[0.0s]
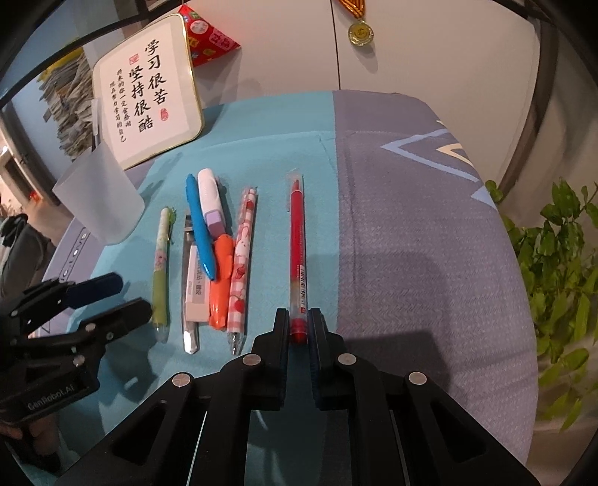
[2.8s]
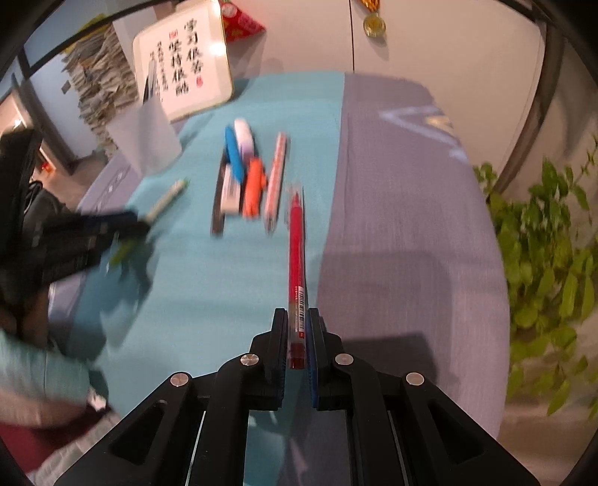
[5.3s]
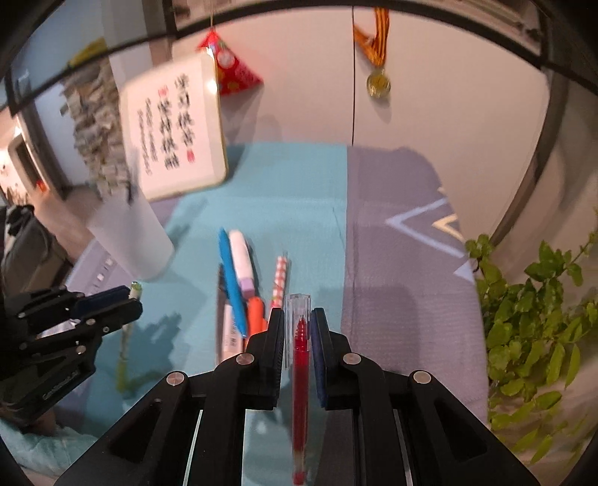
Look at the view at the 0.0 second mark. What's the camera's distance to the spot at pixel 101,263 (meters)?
0.181 m

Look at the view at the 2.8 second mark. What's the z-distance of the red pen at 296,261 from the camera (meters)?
0.153 m

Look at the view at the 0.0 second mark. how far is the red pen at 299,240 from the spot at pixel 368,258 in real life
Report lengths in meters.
0.047 m

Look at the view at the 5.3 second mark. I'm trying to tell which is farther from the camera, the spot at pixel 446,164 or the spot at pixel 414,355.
the spot at pixel 446,164

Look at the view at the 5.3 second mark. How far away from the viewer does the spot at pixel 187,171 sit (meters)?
0.325 m

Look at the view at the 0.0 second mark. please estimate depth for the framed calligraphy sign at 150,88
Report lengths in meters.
0.225 m

